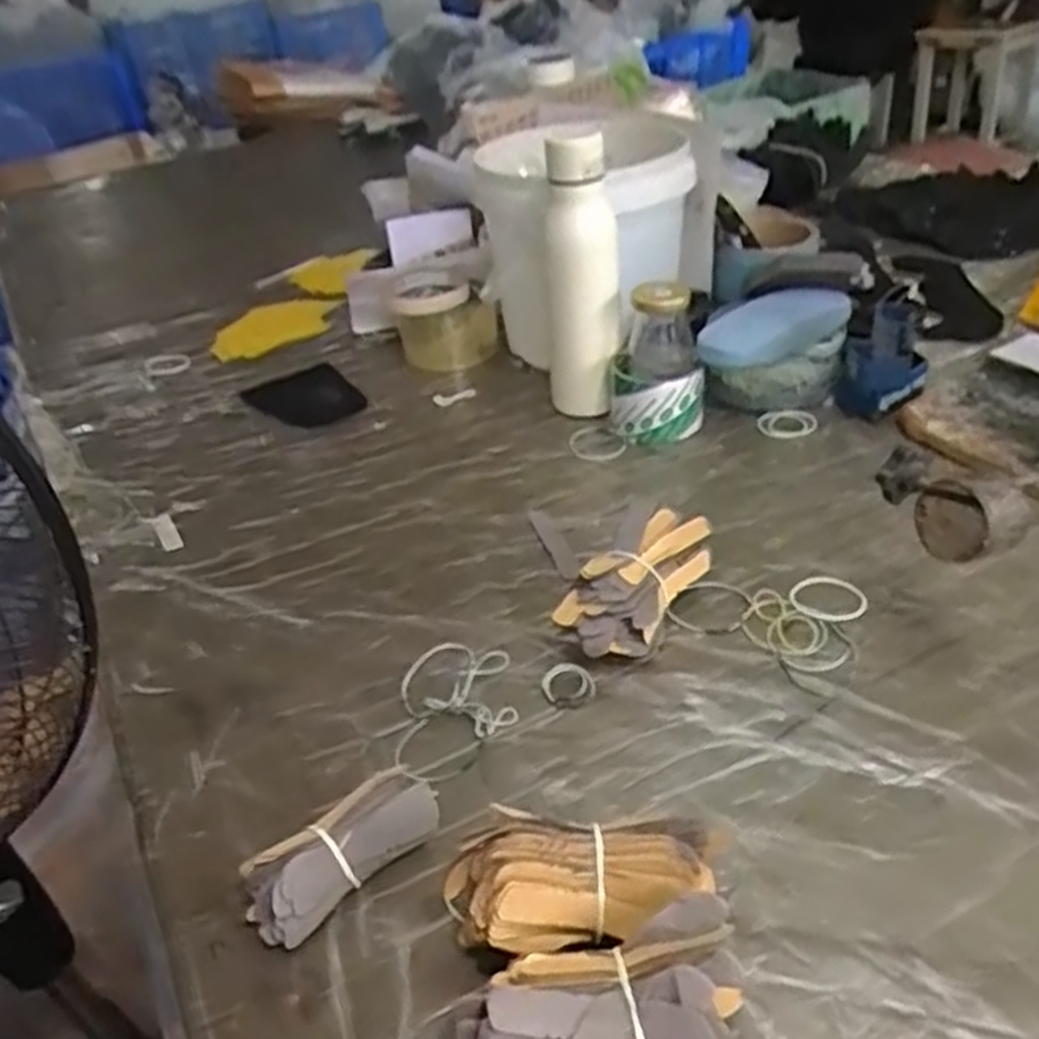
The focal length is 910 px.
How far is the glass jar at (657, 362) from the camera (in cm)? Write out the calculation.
Edge pixels: (657, 281), (657, 444)
Real size ≈ 14.4 cm
Size in the image = 444 - 281 = 163 px
Distance from the camera = focal length × real size / size in the image = 910 × 14.4 / 163 = 80.4 cm
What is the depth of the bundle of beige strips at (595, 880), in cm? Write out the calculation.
Edge pixels: (449, 869), (714, 893)
Real size ≈ 12.2 cm
Size in the image = √((714 - 449)² + (893 - 869)²) = 266 px
Distance from the camera = focal length × real size / size in the image = 910 × 12.2 / 266 = 41.7 cm
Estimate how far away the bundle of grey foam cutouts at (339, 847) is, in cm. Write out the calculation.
Edge pixels: (248, 922), (421, 780)
Real size ≈ 11.2 cm
Size in the image = √((421 - 248)² + (922 - 780)²) = 224 px
Distance from the camera = focal length × real size / size in the image = 910 × 11.2 / 224 = 45.5 cm
